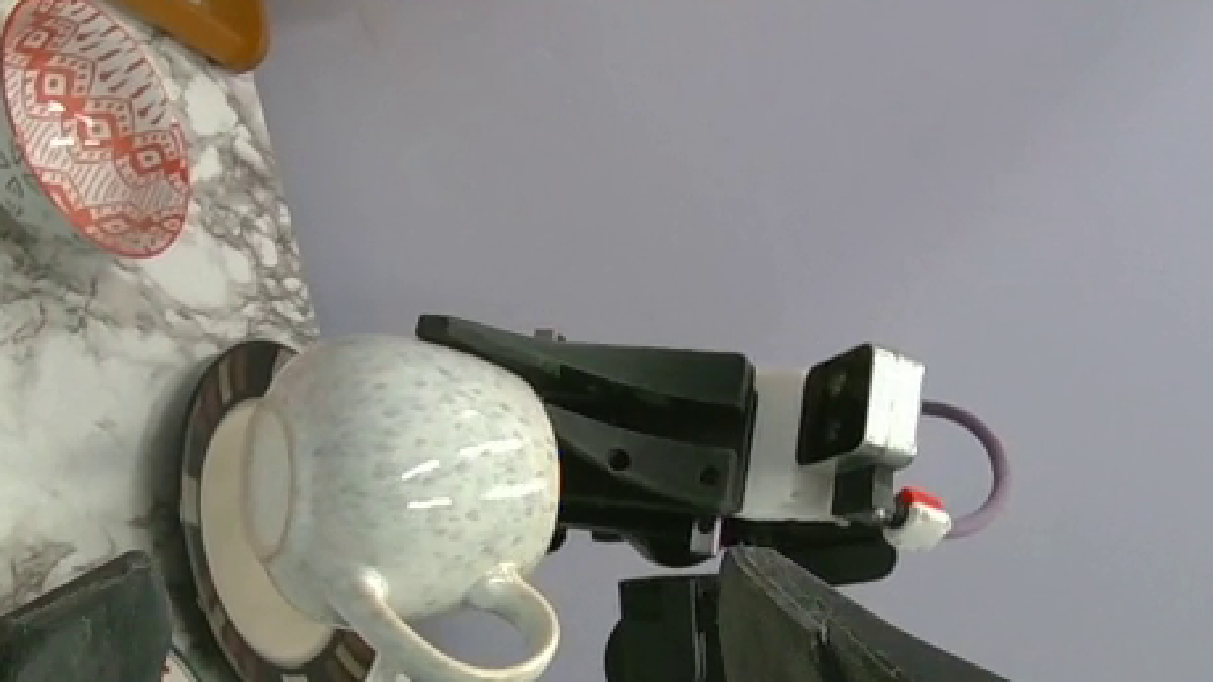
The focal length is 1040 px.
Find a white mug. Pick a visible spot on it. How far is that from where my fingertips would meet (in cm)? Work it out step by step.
Where the fingertips would meet: pixel (440, 571), depth ≈ 14.9 cm
White mug: pixel (403, 455), depth ≈ 30.1 cm
Ahead = object depth - fingertip depth = 30.1 - 14.9 = 15.2 cm
Right of the fingertips ≈ -1.8 cm
Down from the fingertips ≈ -1.5 cm
Straight-line distance = √(ahead² + right² + down²) = √(15.2² + (-1.8)² + (-1.5)²) = 15.4 cm
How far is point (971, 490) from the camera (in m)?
0.67
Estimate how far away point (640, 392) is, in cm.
37.7
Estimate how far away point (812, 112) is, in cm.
65.5
